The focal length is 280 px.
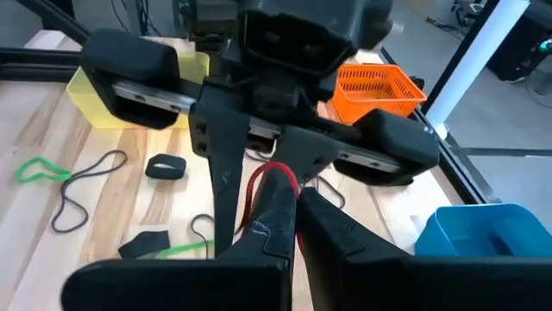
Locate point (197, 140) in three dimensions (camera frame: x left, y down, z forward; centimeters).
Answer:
(4.1, -0.7, 15.1)

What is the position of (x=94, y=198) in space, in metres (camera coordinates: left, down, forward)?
(0.216, 0.055, 0.335)

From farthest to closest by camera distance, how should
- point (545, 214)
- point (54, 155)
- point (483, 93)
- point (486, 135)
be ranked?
point (483, 93) > point (486, 135) > point (545, 214) > point (54, 155)

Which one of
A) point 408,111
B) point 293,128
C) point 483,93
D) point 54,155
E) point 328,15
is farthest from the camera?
point 483,93

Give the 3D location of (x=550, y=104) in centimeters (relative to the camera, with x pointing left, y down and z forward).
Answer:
(-231.6, -40.7, 233.5)

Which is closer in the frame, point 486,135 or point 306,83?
point 306,83

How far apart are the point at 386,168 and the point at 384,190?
261 mm

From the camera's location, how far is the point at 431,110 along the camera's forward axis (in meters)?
1.71

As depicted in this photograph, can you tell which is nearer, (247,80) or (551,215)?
(247,80)

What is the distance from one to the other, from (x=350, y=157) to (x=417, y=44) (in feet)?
10.74

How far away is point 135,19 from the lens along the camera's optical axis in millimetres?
1393

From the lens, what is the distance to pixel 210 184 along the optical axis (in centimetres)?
37.0

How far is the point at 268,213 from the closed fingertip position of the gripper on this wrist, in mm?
31

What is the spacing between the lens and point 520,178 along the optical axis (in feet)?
5.51

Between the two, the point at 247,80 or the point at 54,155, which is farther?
the point at 54,155

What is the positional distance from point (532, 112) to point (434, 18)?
1763mm

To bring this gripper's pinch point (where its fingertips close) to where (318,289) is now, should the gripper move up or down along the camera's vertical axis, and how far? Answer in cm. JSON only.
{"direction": "down", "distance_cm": 2.0}

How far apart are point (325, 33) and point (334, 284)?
3.39 inches

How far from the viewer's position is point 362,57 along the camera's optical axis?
2.218 feet

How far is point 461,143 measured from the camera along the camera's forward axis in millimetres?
1830

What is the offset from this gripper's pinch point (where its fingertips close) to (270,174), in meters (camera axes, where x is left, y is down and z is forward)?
(0.013, -0.008, 0.032)

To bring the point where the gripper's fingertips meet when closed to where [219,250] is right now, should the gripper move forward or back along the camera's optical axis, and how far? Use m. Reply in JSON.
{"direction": "forward", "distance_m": 0.020}

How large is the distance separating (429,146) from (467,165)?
1904mm

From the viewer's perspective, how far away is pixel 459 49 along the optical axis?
4.996 ft

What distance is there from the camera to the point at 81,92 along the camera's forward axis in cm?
38.0

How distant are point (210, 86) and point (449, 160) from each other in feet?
1.42

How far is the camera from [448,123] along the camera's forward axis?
1966mm
